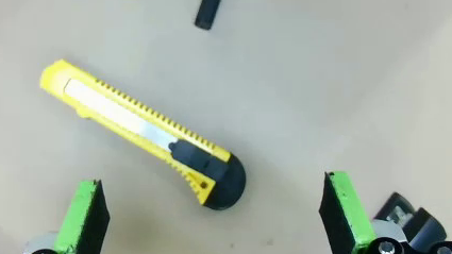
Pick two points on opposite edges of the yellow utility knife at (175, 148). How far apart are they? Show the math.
True size: about 14.5 cm
Edge pixels: (56, 62), (240, 196)
Size in pixels = sqrt((240 - 56)^2 + (196 - 62)^2) = 228 px
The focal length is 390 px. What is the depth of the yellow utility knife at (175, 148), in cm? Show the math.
Depth = focal length * true size / size in pixels = 390 * 14.5 / 228 = 24.8 cm
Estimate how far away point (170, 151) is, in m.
0.23
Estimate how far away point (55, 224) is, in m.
0.23
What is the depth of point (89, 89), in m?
0.24
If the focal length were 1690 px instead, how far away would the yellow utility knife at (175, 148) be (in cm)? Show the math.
Depth = focal length * true size / size in pixels = 1690 * 14.5 / 228 = 107.5 cm
